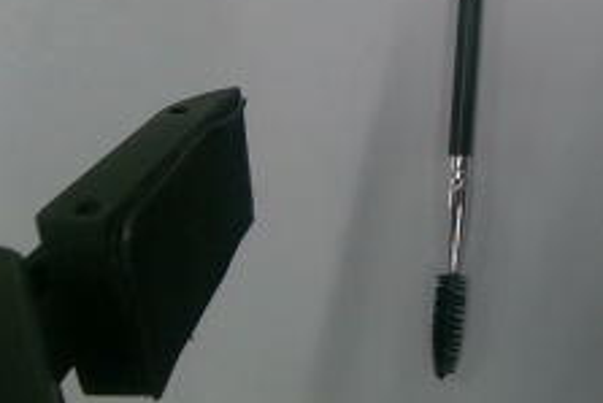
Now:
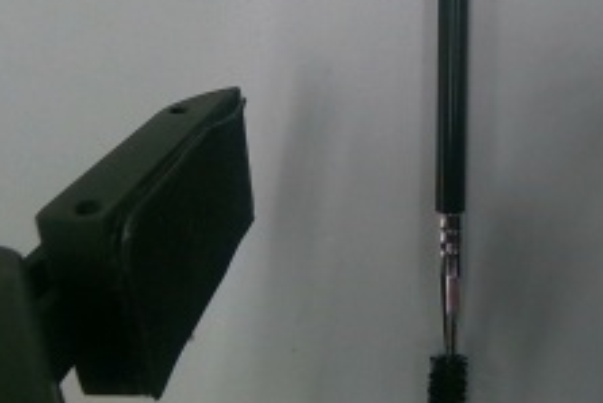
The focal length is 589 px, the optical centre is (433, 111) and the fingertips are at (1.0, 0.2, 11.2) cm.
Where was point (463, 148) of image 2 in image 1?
[473, 107]
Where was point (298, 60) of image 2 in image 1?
[321, 45]
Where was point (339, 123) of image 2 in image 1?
[360, 94]
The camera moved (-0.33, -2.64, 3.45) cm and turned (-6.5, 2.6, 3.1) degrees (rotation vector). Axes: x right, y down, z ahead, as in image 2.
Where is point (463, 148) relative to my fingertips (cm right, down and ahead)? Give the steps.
Match in image 1: (473, 107)
Lens distortion: small
With the camera's turn undone = (473, 107) rotated by (6.5, -2.6, -3.1) degrees = (444, 38)
Disparity in y = 38 - 148 = -110 px
Pixels from centre = 38 - 111 = -73 px
Depth = (focal length * move down - pixels from centre * move ahead) / disparity = (589 * (-2.64) - (-73) * 3.45) / (-110) = (-1554.96 - (-251.85)) / (-110) = -1303.11 / (-110) = 11.8 cm
Right of the camera = (x - centre x) * depth / focal length = (463 - 433) * 11.8 / 589 = 0.6 cm
Down from the camera = (y - centre y) * depth / focal length = (148 - 111) * 11.8 / 589 = 0.7 cm
Offset = (right, down, depth) - fingertips = (0.6, 0.7, 11.8) - (1.0, 0.2, 11.2) = (-0.4, 0.5, 0.6) cm
If I closed now, would that point be between the fingertips? yes
